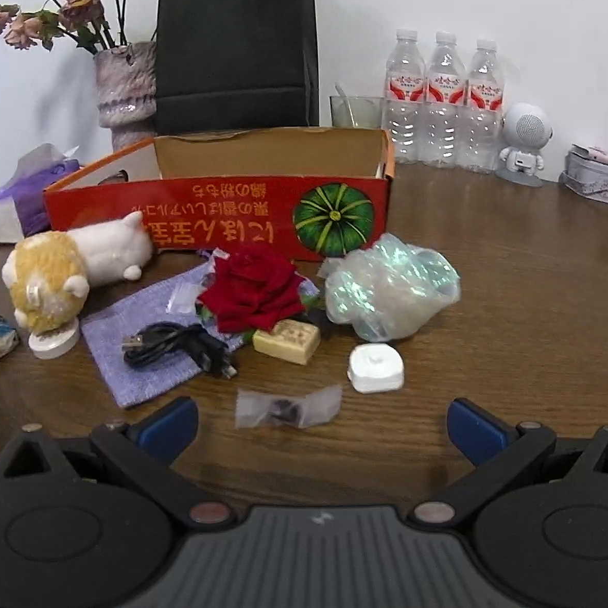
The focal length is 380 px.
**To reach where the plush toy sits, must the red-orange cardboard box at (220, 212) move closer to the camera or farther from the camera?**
Closer.

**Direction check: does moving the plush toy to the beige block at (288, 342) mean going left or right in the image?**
Right.

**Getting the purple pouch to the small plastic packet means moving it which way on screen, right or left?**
Right.

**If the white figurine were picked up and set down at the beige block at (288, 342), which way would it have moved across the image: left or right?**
Left.

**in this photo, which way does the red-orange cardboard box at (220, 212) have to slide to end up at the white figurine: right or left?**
Right.

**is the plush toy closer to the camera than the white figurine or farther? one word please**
Closer.

